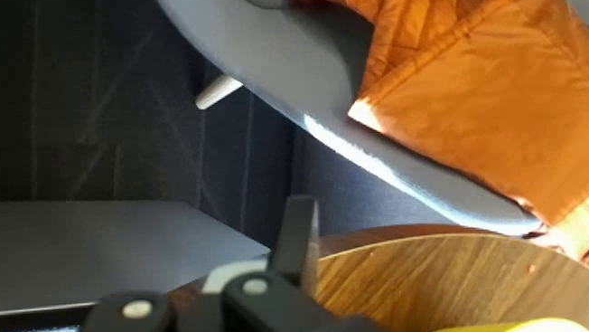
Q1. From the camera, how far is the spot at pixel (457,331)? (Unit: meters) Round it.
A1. 0.32

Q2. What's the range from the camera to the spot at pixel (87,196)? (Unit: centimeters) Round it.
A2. 127

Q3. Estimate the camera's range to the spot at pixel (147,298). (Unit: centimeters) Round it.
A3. 11

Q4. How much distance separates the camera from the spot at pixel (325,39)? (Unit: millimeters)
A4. 978

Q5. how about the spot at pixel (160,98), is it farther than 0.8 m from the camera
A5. yes

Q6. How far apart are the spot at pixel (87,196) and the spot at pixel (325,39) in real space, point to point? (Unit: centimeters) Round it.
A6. 57

